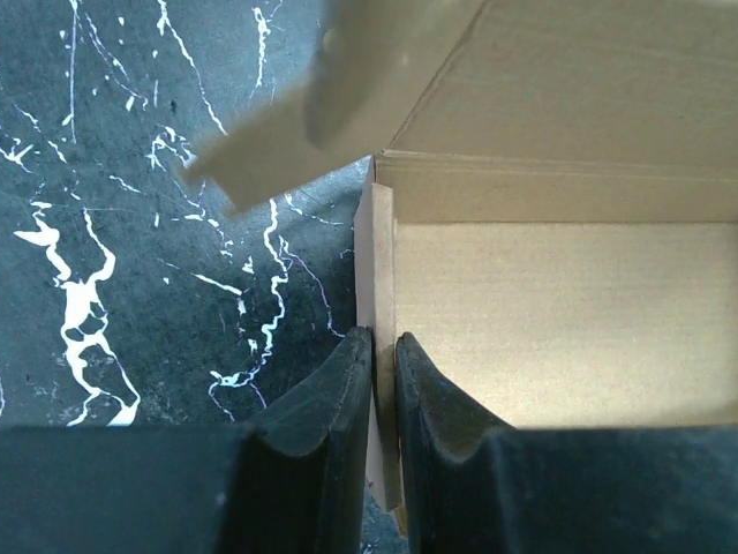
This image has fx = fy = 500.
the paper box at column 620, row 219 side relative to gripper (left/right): right
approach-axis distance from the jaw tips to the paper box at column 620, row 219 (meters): 0.062
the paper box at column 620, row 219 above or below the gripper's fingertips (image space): above
